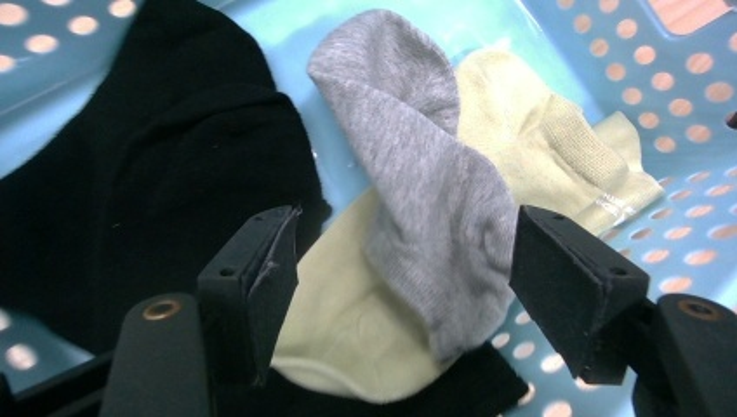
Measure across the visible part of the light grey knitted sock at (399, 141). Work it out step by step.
Real span ≈ 12.6 cm
Opposite edges: (345, 23), (489, 334)
Apparent span = √((489 − 345)² + (334 − 23)²) = 343 px
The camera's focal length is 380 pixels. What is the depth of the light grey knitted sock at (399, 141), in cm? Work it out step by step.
Depth = focal length × real span / apparent span = 380 × 12.6 / 343 = 14.0 cm
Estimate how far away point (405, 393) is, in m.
0.134
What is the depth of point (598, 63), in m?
0.193
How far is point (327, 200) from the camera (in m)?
0.167
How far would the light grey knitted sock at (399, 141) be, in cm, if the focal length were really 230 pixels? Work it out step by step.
Depth = focal length × real span / apparent span = 230 × 12.6 / 343 = 8.4 cm
